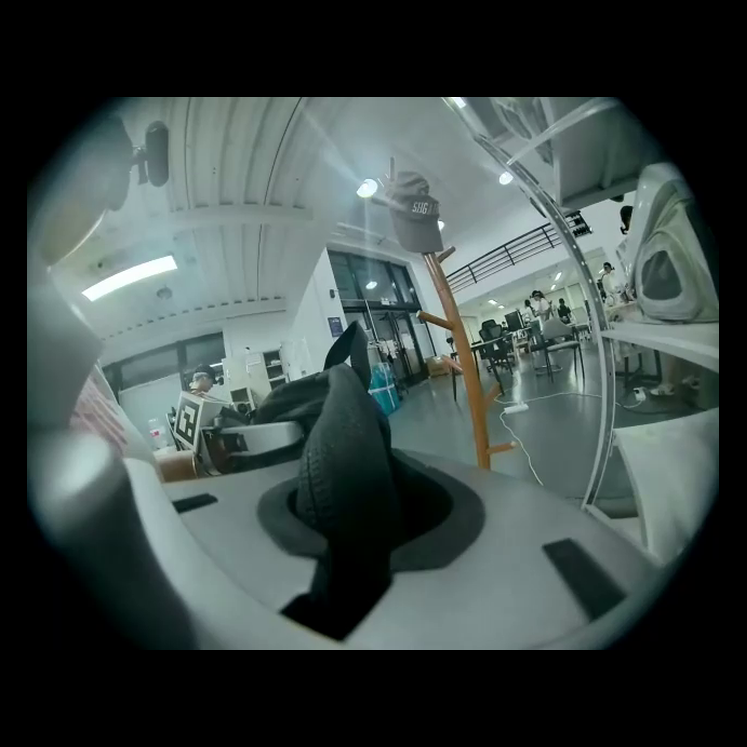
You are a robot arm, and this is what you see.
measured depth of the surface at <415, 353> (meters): 4.99
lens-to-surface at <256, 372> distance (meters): 2.05
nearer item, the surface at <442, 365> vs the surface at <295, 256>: surface at <295, 256>
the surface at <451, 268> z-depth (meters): 5.16
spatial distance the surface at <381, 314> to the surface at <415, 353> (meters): 1.61
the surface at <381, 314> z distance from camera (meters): 4.50
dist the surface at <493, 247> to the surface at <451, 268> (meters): 1.69
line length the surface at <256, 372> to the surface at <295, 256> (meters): 1.67
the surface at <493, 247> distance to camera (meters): 3.84
